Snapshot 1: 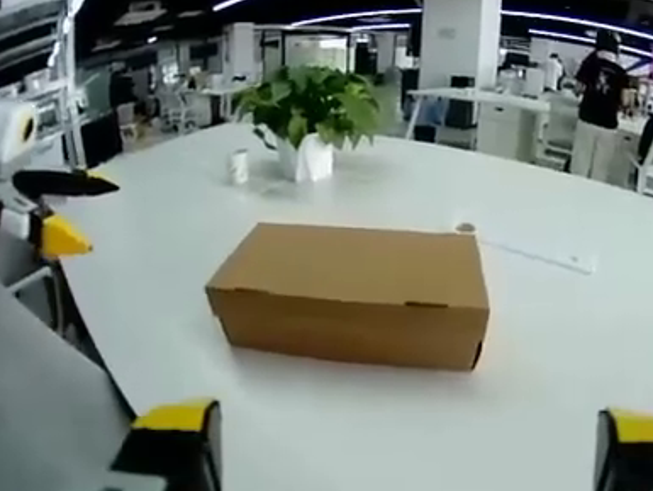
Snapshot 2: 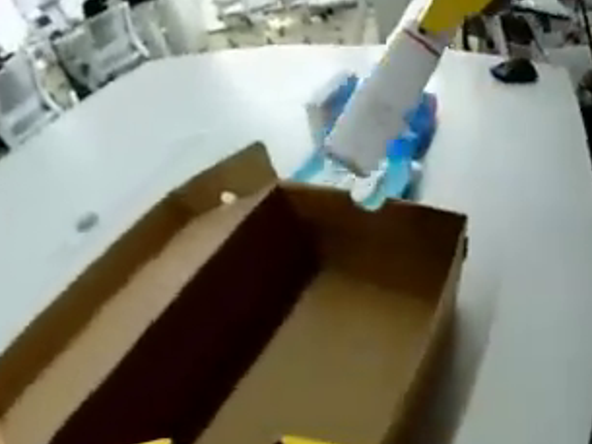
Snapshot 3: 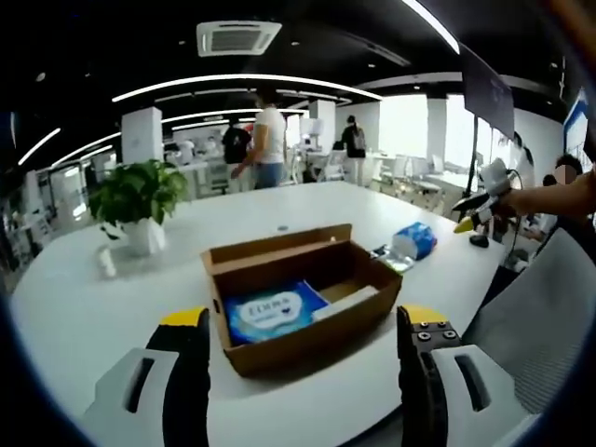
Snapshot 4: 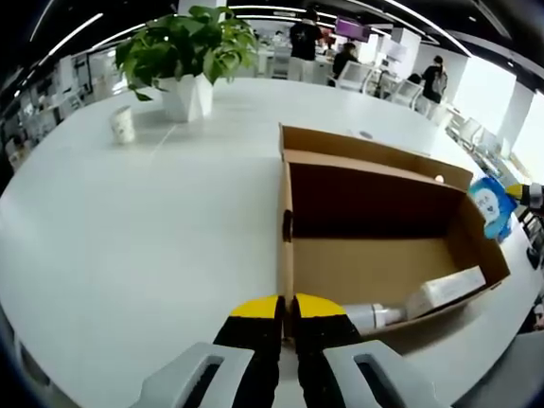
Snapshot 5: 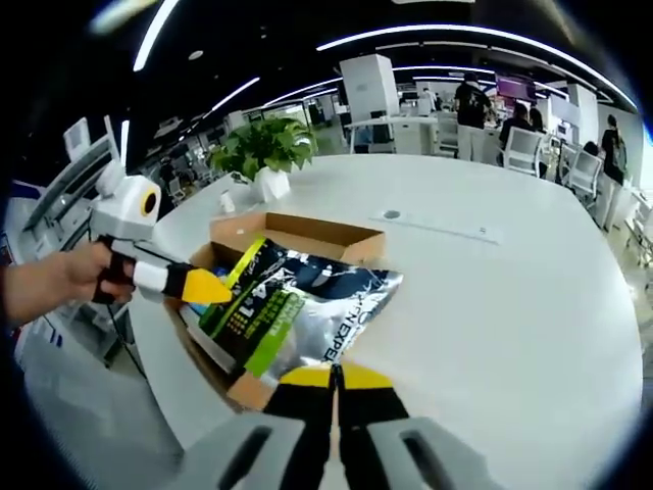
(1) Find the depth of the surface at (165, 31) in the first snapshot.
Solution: 539.2 cm
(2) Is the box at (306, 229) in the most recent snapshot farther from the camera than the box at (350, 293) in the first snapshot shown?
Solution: yes
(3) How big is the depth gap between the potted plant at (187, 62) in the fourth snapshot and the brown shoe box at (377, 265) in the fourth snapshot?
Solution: 11.7 cm
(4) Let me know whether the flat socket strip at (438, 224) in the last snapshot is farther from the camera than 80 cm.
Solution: no
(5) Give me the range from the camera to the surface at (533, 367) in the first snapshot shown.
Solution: 33.2 cm
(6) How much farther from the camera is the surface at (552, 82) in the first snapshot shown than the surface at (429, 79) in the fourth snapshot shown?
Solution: 262.6 cm
